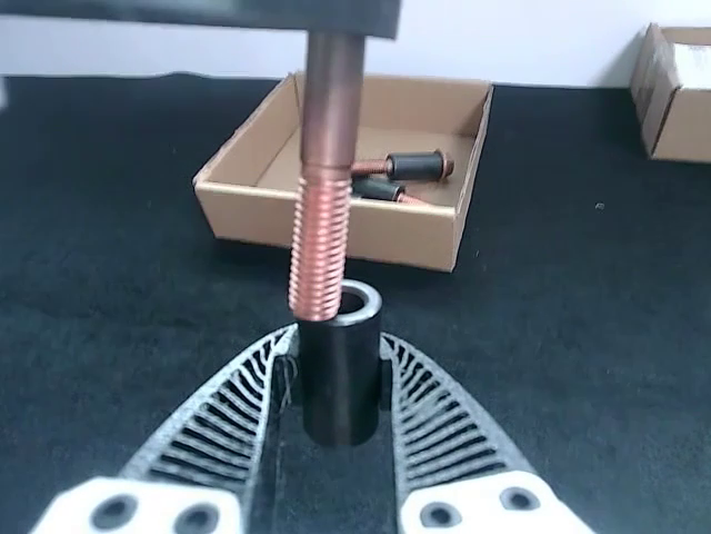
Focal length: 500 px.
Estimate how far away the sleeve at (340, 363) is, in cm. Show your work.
True span ~ 1.9 cm
Opposite edges: (299, 363), (381, 363)
Span in pixels = 381 - 299 = 82 px
Depth = focal length * true span / span in pixels = 500 * 1.9 / 82 = 11.6 cm
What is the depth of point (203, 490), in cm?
7.5
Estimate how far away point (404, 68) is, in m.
0.450
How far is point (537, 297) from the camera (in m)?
0.261
